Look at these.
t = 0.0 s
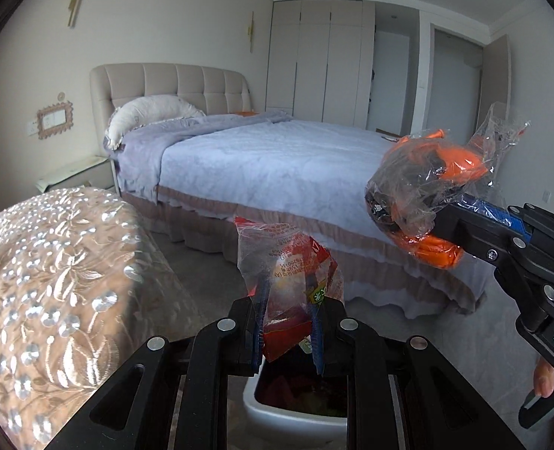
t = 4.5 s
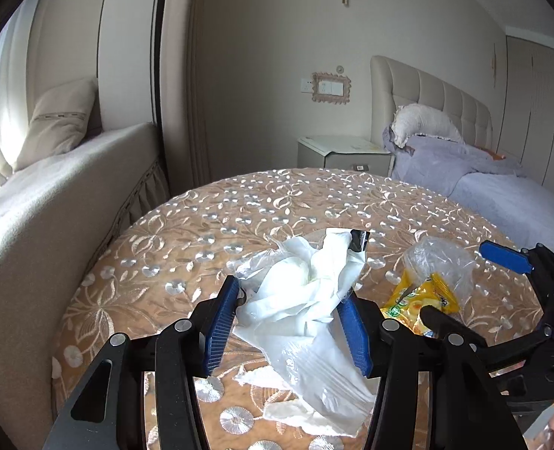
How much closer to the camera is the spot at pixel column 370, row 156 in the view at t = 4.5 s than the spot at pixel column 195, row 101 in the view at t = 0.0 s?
61.1cm
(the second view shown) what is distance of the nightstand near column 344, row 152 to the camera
113.0cm
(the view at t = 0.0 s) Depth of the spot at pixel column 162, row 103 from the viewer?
130.8cm
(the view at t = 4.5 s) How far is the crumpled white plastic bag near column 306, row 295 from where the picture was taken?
10.0cm
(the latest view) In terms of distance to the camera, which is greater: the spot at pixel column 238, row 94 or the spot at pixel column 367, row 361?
the spot at pixel column 238, row 94
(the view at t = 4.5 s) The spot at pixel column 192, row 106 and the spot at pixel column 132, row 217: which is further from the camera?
the spot at pixel column 192, row 106
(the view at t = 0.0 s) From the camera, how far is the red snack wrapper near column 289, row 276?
9.6cm
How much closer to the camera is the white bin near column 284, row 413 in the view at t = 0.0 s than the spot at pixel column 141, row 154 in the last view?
32.8cm
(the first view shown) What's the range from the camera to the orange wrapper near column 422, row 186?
8.0cm
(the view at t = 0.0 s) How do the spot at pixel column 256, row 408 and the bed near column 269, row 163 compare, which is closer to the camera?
the spot at pixel column 256, row 408
